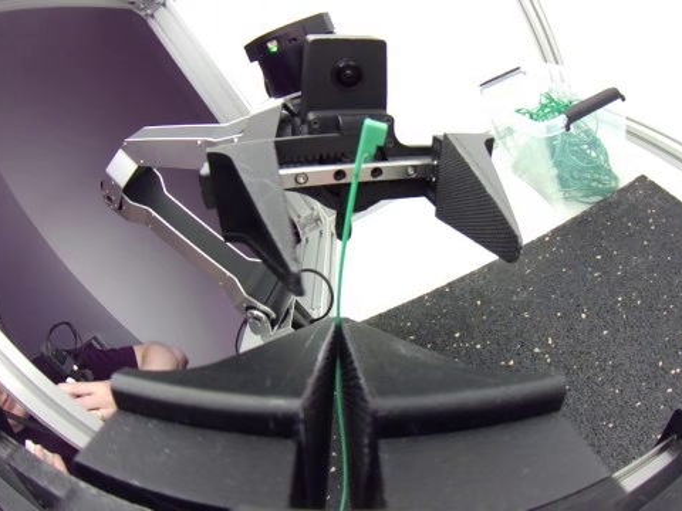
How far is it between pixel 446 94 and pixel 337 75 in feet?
2.015

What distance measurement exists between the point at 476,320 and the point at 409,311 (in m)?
0.106

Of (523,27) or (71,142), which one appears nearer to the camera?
(523,27)

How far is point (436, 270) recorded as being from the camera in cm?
50.4

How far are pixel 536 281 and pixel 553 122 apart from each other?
0.657 ft

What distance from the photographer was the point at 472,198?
134mm

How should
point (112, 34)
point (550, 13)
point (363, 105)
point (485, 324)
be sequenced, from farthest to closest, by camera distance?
1. point (112, 34)
2. point (550, 13)
3. point (485, 324)
4. point (363, 105)

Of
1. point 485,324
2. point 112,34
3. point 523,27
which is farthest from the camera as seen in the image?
point 112,34

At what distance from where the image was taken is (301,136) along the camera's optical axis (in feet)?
0.528

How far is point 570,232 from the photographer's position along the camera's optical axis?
14.71 inches

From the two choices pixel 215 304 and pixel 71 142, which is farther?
pixel 215 304

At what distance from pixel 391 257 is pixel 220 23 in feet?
2.091

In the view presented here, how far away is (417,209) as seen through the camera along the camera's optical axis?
2.215 ft

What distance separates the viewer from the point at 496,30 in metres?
0.547

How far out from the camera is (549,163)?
0.358m

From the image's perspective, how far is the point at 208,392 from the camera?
0.128 ft

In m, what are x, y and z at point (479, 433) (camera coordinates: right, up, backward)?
(0.020, -0.026, -0.038)

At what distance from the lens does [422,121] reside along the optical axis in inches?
27.13

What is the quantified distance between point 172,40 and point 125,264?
1.080 meters

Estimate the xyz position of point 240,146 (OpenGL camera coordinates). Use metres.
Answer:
(-0.044, 0.048, -0.132)

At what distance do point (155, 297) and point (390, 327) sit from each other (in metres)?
1.306

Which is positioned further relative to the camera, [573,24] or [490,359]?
[573,24]

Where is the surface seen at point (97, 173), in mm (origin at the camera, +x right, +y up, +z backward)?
(-1173, 375, -1192)
